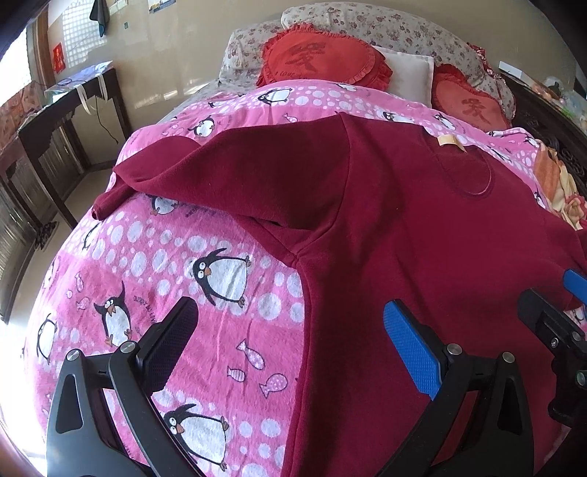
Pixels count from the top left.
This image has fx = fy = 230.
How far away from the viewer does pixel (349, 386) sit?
Around 4.9 in.
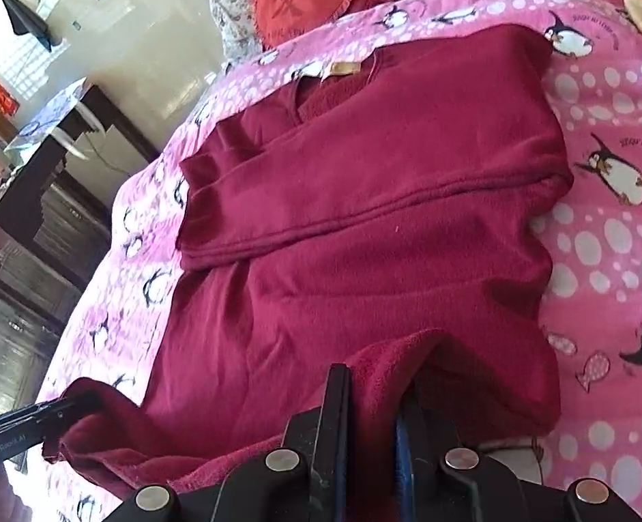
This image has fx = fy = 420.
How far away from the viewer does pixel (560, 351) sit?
Around 7.4 in.
